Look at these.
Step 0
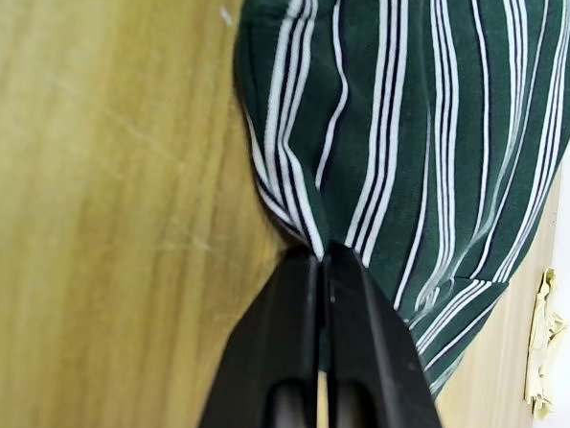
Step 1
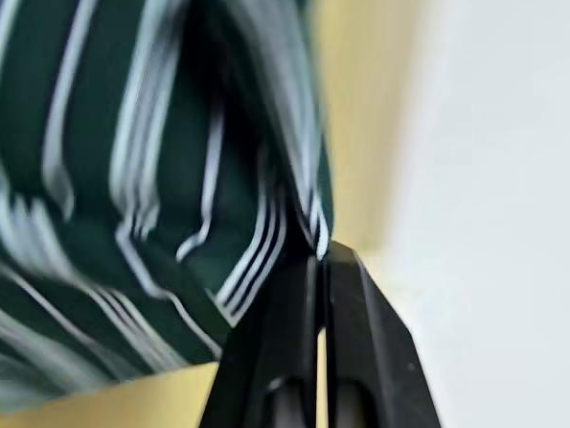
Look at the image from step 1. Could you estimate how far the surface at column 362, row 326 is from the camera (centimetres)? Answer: 5.8
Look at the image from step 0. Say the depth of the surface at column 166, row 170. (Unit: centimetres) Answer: 7.7
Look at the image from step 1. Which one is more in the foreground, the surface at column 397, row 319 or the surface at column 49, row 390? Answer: surface at column 397, row 319
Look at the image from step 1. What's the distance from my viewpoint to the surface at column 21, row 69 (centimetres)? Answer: 12.0
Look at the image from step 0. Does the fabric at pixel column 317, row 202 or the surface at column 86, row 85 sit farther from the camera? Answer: fabric at pixel column 317, row 202
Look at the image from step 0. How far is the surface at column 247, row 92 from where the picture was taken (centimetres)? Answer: 8.7
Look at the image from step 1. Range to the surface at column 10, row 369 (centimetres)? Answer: 14.4
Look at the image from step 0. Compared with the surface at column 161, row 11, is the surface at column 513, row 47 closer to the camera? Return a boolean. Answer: false
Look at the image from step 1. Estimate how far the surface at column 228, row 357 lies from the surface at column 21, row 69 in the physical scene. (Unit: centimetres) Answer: 14.1
